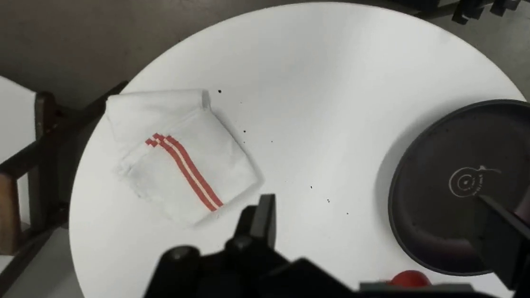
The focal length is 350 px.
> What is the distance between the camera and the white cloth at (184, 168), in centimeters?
55.4
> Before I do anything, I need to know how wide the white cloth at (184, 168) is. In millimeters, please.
180
